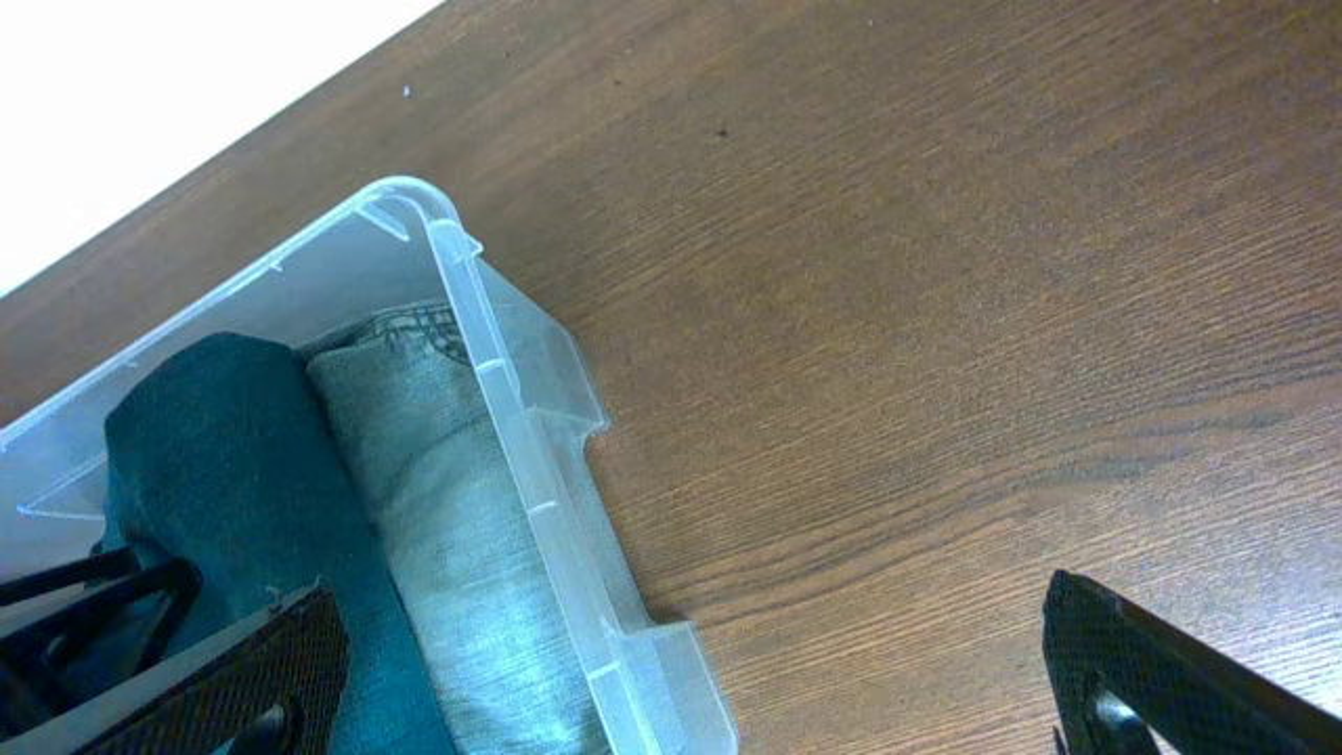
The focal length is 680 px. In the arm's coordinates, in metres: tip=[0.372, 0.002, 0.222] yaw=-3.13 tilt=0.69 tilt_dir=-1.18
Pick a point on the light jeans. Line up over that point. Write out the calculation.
Light jeans: at (430, 556)
Going straight down, the gripper lands at: (817, 551)
Gap right in the picture ≈ -0.151 m
Gap up in the picture ≈ -0.001 m
Picture right, in the arm's axes = (cos(yaw), sin(yaw)) = (cos(-3.13), sin(-3.13)) = (-1.000, -0.012)
Picture up, in the arm's axes = (-sin(yaw), cos(yaw)) = (0.012, -1.000)
Move = gap right · picture right + gap up · picture up = -0.151 · (-1.000, -0.012) + (-0.001) · (0.012, -1.000) = (0.151, 0.003) m
New position = tip + move = (0.372, 0.002) + (0.151, 0.003) = (0.523, 0.005) m
Distance to move = √(0.151² + 0.003²) = 0.151 m
Lined up already (within 0.02 m)? 0.151 ≥ 0.02, so no
